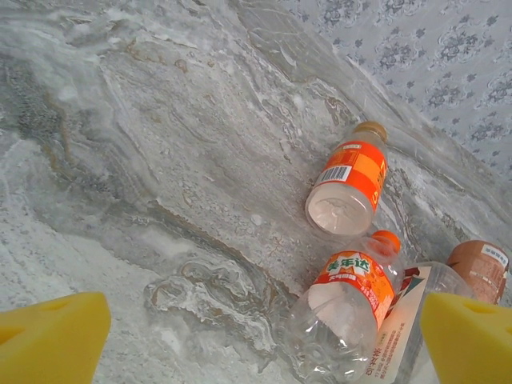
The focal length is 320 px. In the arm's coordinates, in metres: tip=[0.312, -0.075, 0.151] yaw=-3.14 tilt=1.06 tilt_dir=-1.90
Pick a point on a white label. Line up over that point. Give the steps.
White label: at (397, 326)
Where the gripper would land: (153, 342)
Gap right in the picture ~ 0.173 m
Gap up in the picture ~ 0.016 m
Picture right, in the arm's axes = (cos(yaw), sin(yaw)) = (cos(-3.14), sin(-3.14)) = (-1.000, -0.002)
Picture up, in the arm's axes = (-sin(yaw), cos(yaw)) = (0.002, -1.000)
Move = gap right * picture right + gap up * picture up = 0.173 * (-1.000, -0.002) + 0.016 * (0.002, -1.000) = (-0.173, -0.016) m
Goal = tip + move = (0.312, -0.075) + (-0.173, -0.016) = (0.139, -0.091) m
Length of the move = sqrt((-0.173)**2 + (-0.016)**2) = 0.174 m
Lined up before moving (within 0.02 m)? 0.174 >= 0.02, so no
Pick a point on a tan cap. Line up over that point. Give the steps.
Tan cap: at (374, 127)
Where the gripper would land: (153, 342)
Gap right in the picture ~ 0.194 m
Gap up in the picture ~ 0.226 m
Picture right, in the arm's axes = (cos(yaw), sin(yaw)) = (cos(-3.14), sin(-3.14)) = (-1.000, -0.002)
Picture up, in the arm's axes = (-sin(yaw), cos(yaw)) = (0.002, -1.000)
Move = gap right * picture right + gap up * picture up = 0.194 * (-1.000, -0.002) + 0.226 * (0.002, -1.000) = (-0.194, -0.226) m
Goal = tip + move = (0.312, -0.075) + (-0.194, -0.226) = (0.118, -0.301) m
Length of the move = sqrt((-0.194)**2 + (-0.226)**2) = 0.298 m
Lined up before moving (within 0.02 m)? 0.298 >= 0.02, so no
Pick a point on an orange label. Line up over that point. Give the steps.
Orange label: at (353, 267)
Where the gripper would land: (153, 342)
Gap right in the picture ~ 0.131 m
Gap up in the picture ~ 0.055 m
Picture right, in the arm's axes = (cos(yaw), sin(yaw)) = (cos(-3.14), sin(-3.14)) = (-1.000, -0.002)
Picture up, in the arm's axes = (-sin(yaw), cos(yaw)) = (0.002, -1.000)
Move = gap right * picture right + gap up * picture up = 0.131 * (-1.000, -0.002) + 0.055 * (0.002, -1.000) = (-0.131, -0.055) m
Goal = tip + move = (0.312, -0.075) + (-0.131, -0.055) = (0.181, -0.130) m
Length of the move = sqrt((-0.131)**2 + (-0.055)**2) = 0.142 m
Lined up before moving (within 0.02 m)? 0.142 >= 0.02, so no
